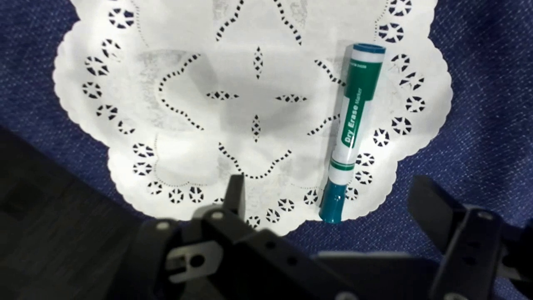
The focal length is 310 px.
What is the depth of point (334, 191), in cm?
22.5
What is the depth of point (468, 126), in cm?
22.0
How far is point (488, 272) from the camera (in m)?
0.080
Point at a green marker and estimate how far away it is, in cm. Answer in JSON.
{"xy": [367, 53], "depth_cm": 18.4}
